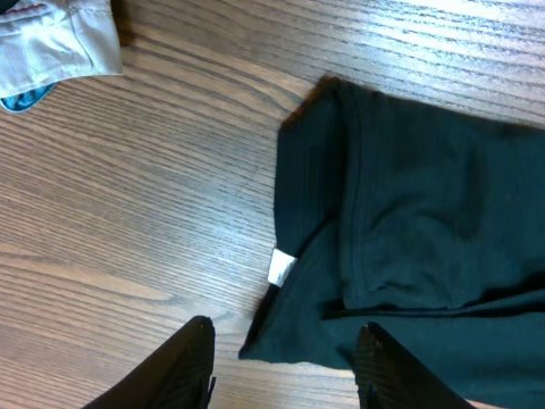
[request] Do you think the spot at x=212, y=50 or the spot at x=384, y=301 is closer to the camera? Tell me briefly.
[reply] Pretty sure it's the spot at x=212, y=50.
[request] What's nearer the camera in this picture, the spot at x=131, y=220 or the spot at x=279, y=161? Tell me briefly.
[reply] The spot at x=279, y=161 is nearer.
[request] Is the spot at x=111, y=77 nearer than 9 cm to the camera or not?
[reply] no
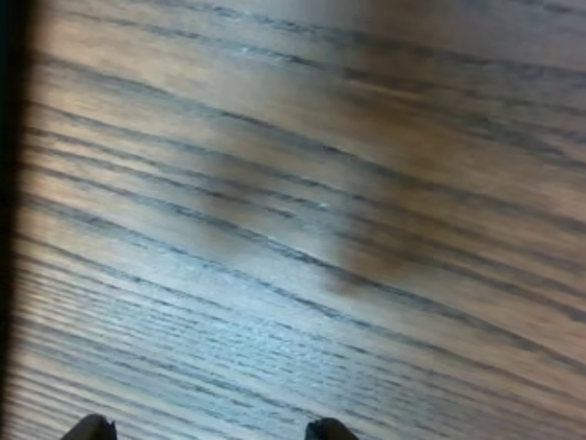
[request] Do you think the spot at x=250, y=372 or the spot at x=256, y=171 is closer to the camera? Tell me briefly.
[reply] Pretty sure it's the spot at x=256, y=171.
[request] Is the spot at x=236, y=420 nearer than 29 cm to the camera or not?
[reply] yes
